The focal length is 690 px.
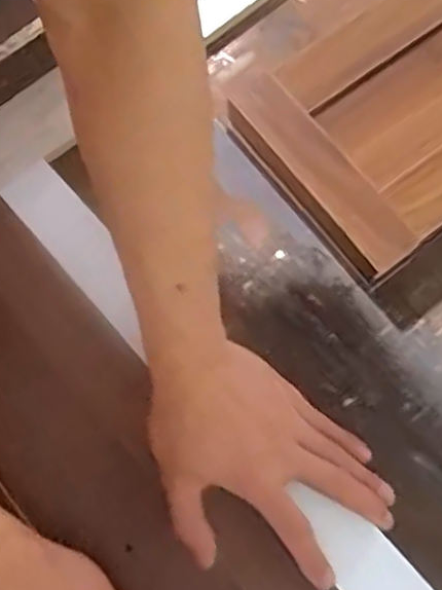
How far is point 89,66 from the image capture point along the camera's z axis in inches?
12.88

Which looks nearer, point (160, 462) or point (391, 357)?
point (160, 462)

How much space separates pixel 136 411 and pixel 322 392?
13.6 centimetres

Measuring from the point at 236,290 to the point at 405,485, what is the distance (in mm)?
179

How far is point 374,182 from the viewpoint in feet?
1.658

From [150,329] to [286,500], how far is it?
0.137 metres

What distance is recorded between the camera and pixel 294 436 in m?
0.464

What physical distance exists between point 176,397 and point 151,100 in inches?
7.50

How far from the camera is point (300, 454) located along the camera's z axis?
0.461m

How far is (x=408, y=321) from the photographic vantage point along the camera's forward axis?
529 millimetres

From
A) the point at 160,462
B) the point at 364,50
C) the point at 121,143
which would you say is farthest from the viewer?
the point at 364,50

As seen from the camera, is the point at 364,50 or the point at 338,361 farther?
the point at 364,50

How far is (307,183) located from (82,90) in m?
0.211

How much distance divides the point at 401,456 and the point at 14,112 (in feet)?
1.261

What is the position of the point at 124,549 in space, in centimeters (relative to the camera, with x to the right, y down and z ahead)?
(-6.4, 16.6, 46.4)

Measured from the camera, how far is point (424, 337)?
527 millimetres

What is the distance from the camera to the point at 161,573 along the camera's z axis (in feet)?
1.516

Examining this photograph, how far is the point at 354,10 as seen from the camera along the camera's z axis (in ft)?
1.978

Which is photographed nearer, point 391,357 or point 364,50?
point 391,357

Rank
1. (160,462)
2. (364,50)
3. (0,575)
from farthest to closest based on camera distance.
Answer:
(364,50)
(160,462)
(0,575)

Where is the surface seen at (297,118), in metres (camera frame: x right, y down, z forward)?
(0.057, -0.132, 0.511)

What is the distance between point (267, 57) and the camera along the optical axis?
1.913 feet

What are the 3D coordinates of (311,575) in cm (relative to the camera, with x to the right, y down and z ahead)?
(5.6, 17.5, 45.4)
